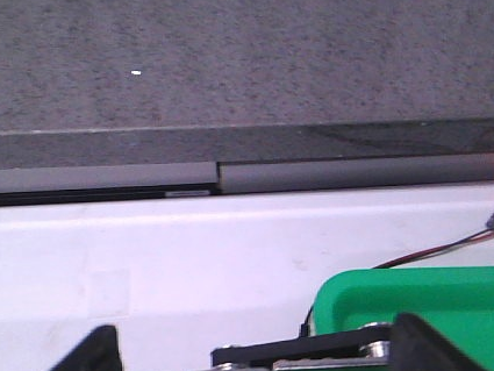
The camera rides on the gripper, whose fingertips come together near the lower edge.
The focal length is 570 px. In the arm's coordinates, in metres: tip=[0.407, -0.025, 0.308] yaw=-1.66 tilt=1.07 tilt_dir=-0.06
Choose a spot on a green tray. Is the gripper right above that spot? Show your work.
Green tray: at (487, 326)
Going straight down, the gripper lands: below the image
Offset right in the image ≈ 0.154 m
Offset up in the image ≈ 0.151 m
Image right, in the arm's axes = (cos(yaw), sin(yaw)) = (cos(-1.66), sin(-1.66)) = (-0.089, -0.996)
Image up, in the arm's axes = (-sin(yaw), cos(yaw)) = (0.996, -0.089)
Move = offset right × image right + offset up × image up = 0.154 × (-0.089, -0.996) + 0.151 × (0.996, -0.089) = (0.137, -0.167) m
New position = tip + move = (0.407, -0.025) + (0.137, -0.167) = (0.544, -0.192) m
Length of the move = √(0.137² + (-0.167)²) = 0.216 m
Lined up (within 0.02 m)? 0.216 ≥ 0.02, so no
